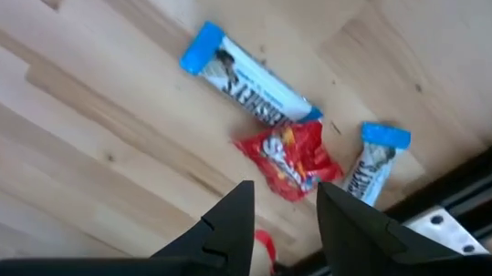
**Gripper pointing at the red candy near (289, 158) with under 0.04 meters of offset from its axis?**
yes

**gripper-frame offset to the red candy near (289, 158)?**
right: 0.006 meters; down: 0.023 meters; forward: 0.092 meters

